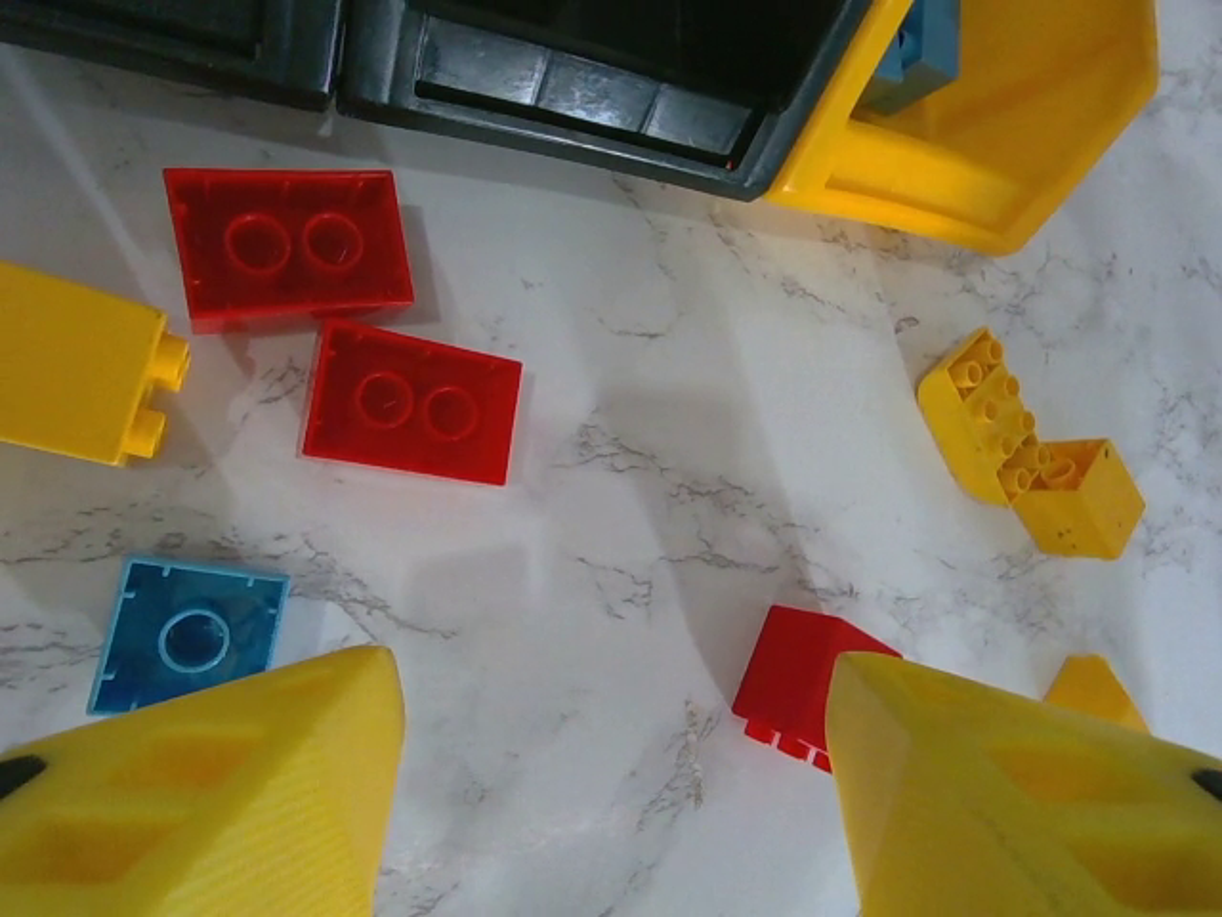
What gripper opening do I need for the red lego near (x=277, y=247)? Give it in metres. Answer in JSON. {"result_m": 0.033}
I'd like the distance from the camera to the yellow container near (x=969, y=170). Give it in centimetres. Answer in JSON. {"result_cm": 24.3}
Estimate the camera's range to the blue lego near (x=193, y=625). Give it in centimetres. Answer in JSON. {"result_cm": 15.6}
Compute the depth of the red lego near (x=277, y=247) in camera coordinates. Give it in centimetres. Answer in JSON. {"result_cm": 16.6}
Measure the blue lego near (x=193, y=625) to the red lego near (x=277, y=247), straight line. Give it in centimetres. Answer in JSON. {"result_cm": 8.4}
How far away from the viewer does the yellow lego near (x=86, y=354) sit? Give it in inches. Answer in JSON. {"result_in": 5.5}
